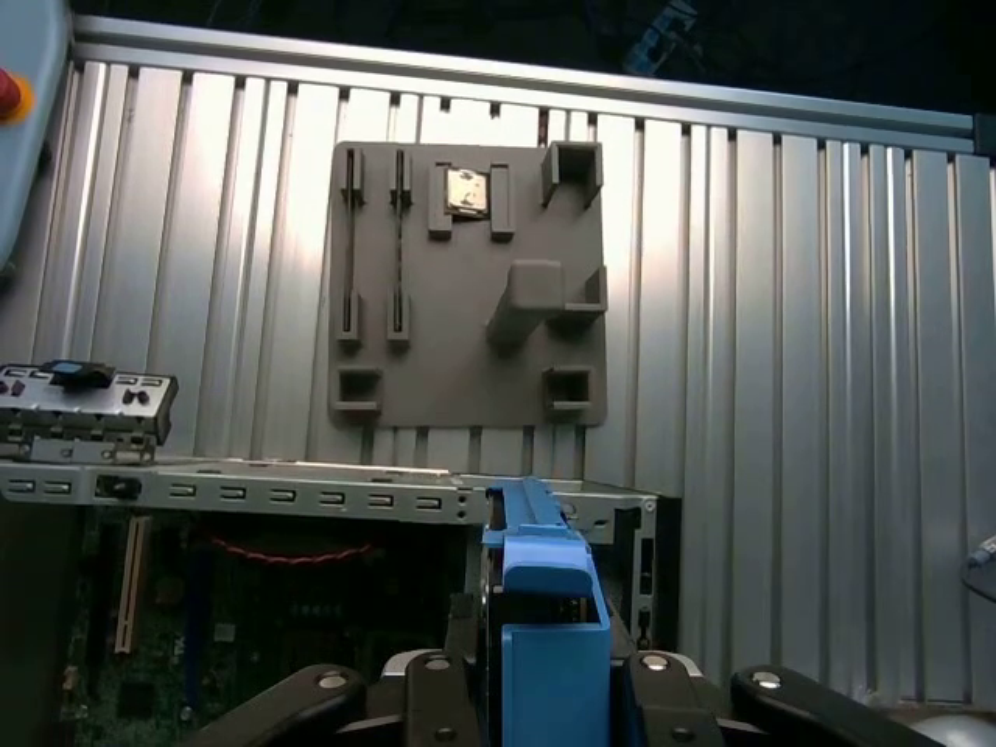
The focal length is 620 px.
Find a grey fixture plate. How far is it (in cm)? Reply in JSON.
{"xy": [467, 288], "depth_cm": 46.6}
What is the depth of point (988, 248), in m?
0.528
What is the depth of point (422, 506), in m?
0.283
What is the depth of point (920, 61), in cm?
146.9
